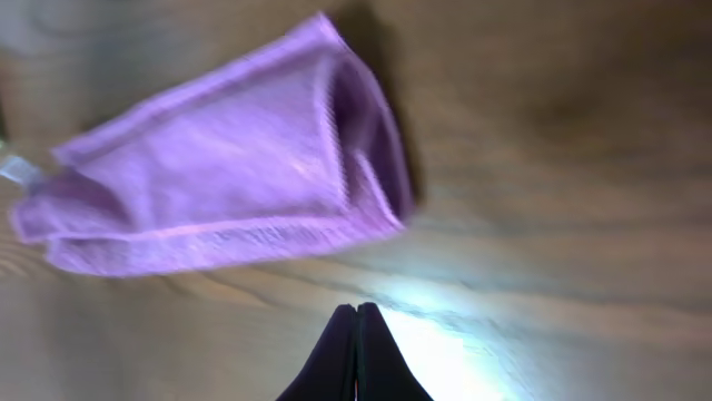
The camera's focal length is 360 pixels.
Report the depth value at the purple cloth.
203 millimetres.

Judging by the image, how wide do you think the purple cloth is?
124 millimetres.

